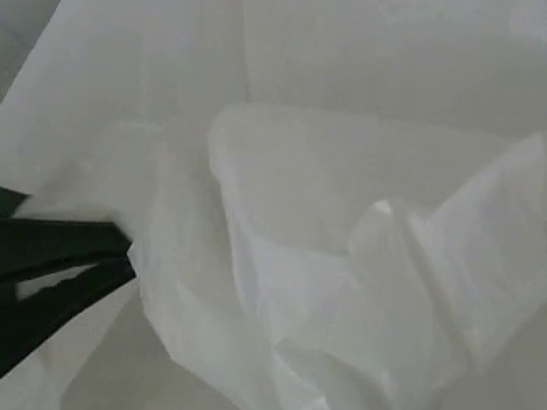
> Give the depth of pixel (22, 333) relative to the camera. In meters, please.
Around 0.194 meters
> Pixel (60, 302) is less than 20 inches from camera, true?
Yep
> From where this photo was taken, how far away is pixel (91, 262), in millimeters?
Around 207 millimeters
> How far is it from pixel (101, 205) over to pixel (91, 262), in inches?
Around 0.8 inches
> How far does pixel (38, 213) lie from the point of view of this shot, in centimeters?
Around 20.6 centimeters
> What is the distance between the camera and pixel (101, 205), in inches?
Around 8.4 inches
